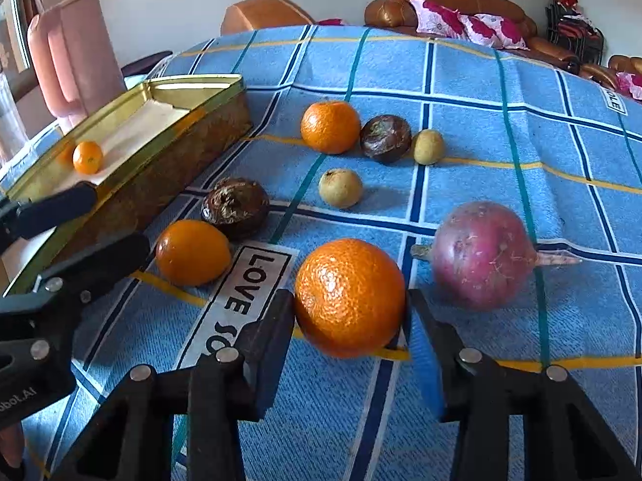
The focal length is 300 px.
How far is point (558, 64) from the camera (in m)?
2.091
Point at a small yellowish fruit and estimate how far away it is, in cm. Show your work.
Location: (341, 188)
Edge pixels: (318, 188), (362, 188)
Apparent span = 362 − 318 = 44 px
Actual span ≈ 2.7 cm
Distance = focal length × actual span / apparent span = 300 × 2.7 / 44 = 18.4 cm
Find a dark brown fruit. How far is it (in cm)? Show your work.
Location: (384, 139)
Edge pixels: (360, 139), (411, 139)
Apparent span = 411 − 360 = 51 px
Actual span ≈ 3.9 cm
Distance = focal length × actual span / apparent span = 300 × 3.9 / 51 = 22.9 cm
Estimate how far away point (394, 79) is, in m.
0.277
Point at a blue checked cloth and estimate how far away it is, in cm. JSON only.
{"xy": [594, 152], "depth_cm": 20.9}
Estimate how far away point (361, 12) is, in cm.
219.0
